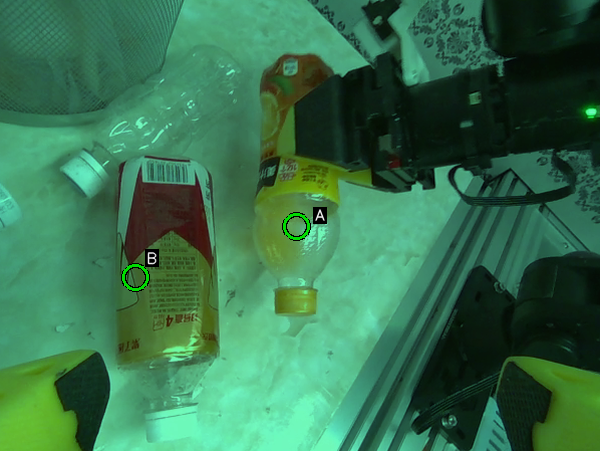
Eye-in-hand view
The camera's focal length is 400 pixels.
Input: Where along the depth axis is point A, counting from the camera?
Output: around 268 millimeters
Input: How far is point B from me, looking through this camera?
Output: around 240 millimeters
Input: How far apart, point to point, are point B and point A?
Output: around 107 millimeters
